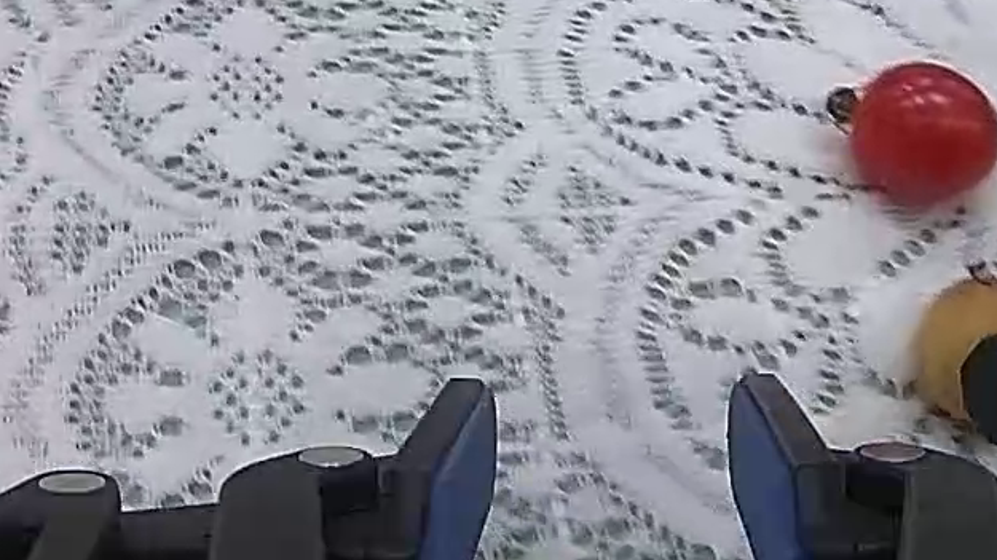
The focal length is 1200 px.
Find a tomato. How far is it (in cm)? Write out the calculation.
Pixel: (921, 131)
Endpoints: (849, 163), (994, 105)
Size in pixels = sqrt((994 - 849)^2 + (163 - 105)^2) = 156 px
True size: about 3.3 cm
Depth = focal length * true size / size in pixels = 1200 * 3.3 / 156 = 25.4 cm
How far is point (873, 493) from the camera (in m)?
0.107
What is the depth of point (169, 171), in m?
0.217
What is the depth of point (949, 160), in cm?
23.9
